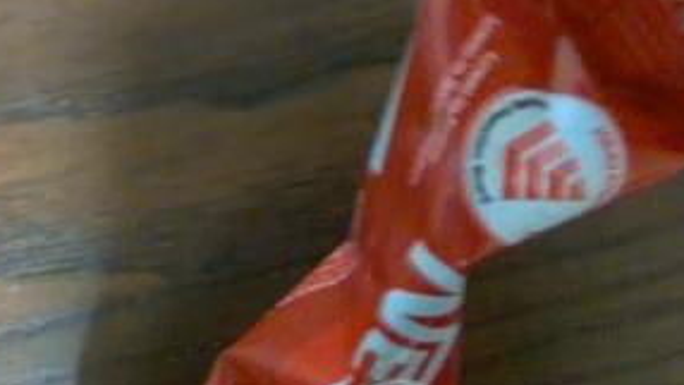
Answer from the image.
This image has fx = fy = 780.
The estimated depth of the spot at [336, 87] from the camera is 0.098 metres.
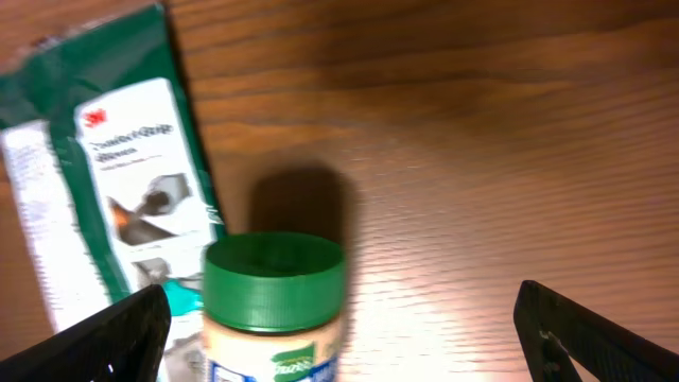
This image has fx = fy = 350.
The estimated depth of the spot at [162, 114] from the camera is 0.189 metres.
